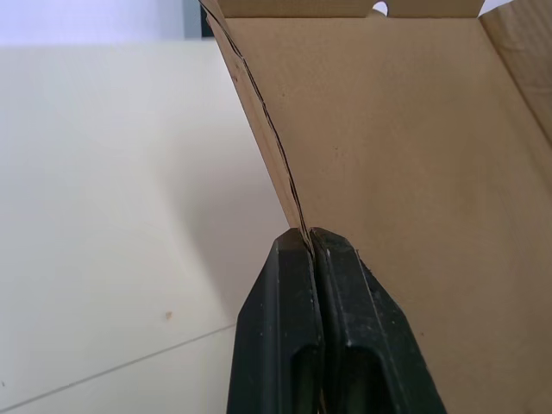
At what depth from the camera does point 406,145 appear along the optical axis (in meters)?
0.154

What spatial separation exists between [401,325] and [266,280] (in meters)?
0.027

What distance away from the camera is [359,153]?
141 mm

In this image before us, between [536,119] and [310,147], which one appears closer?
[310,147]

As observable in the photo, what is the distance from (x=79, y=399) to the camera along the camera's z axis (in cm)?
13.4

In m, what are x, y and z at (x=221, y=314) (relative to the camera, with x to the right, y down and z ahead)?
(-0.028, 0.053, 0.167)

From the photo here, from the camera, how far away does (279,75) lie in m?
0.143

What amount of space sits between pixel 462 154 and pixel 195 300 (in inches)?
6.09

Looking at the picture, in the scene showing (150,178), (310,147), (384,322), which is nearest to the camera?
(384,322)

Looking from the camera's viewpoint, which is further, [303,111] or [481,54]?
[481,54]

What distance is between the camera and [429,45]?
0.638ft

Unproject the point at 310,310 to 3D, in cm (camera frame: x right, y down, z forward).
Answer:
(0.6, 1.9, 6.2)

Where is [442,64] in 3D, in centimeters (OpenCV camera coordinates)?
(9.4, -8.2, 19.3)

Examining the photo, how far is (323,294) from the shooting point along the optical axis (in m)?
0.068

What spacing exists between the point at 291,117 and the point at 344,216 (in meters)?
0.045

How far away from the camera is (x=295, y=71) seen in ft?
0.484

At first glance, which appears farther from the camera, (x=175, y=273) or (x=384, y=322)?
(x=175, y=273)

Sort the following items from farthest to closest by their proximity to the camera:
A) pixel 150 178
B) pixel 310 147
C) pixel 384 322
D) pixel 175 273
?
pixel 150 178 > pixel 175 273 > pixel 310 147 > pixel 384 322

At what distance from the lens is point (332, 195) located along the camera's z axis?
0.420 ft

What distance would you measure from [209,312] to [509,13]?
25.4cm

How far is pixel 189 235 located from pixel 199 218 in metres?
0.015

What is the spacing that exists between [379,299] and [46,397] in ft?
0.470

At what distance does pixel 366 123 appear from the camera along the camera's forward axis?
0.490 feet
